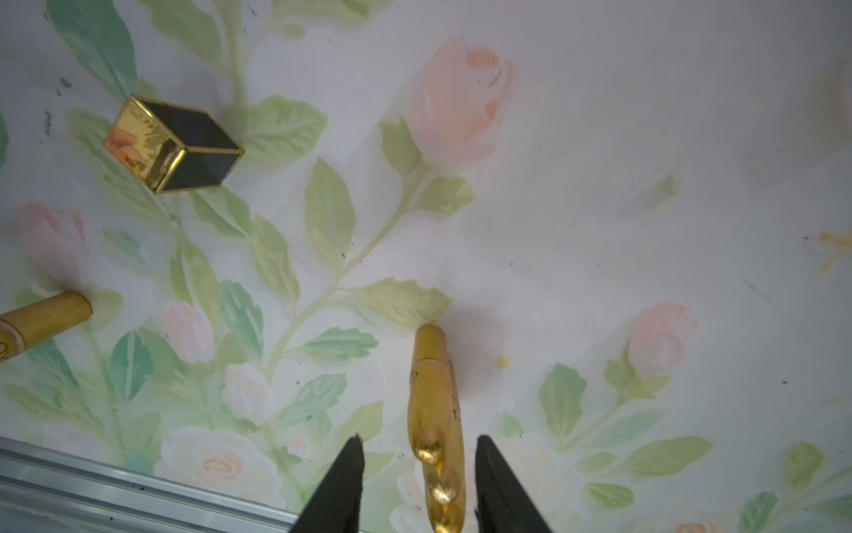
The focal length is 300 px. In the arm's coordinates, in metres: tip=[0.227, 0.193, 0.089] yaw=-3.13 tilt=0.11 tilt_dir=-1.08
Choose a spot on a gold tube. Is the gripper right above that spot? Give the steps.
Gold tube: pixel (430, 400)
Going straight down, the gripper lands at: (424, 377)
Offset right in the picture ≈ 0.003 m
Offset up in the picture ≈ -0.004 m
Picture right, in the arm's axes = (cos(yaw), sin(yaw)) = (cos(-3.13), sin(-3.13)) = (-1.000, -0.012)
Picture up, in the arm's axes = (-sin(yaw), cos(yaw)) = (0.012, -1.000)
Move = offset right × picture right + offset up × picture up = 0.003 × (-1.000, -0.012) + (-0.004) × (0.012, -1.000) = (-0.003, 0.004) m
Goal = tip + move = (0.227, 0.193) + (-0.003, 0.004) = (0.224, 0.197) m
Length of the move = √((-0.003)² + 0.004²) = 0.005 m
Lined up (within 0.02 m)? 0.005 < 0.02, so yes
